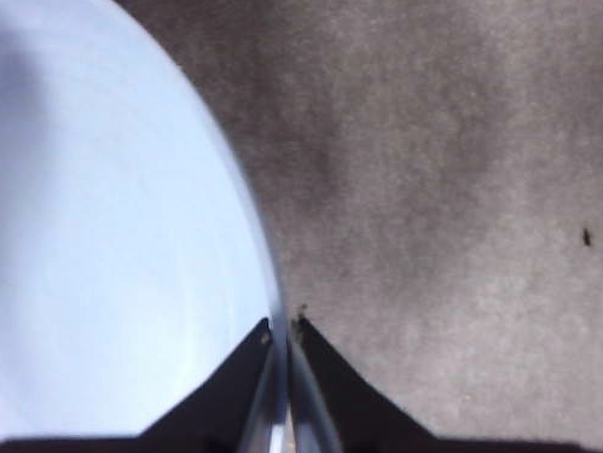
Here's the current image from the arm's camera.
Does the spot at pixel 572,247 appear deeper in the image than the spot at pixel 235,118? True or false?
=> False.
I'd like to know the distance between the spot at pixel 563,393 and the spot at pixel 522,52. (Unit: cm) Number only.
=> 11.4
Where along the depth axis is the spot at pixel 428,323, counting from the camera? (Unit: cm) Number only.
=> 20.4
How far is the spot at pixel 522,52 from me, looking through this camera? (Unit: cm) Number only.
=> 18.3
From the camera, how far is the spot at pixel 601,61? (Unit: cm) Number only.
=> 17.3
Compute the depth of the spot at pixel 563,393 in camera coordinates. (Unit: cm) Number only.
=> 18.5
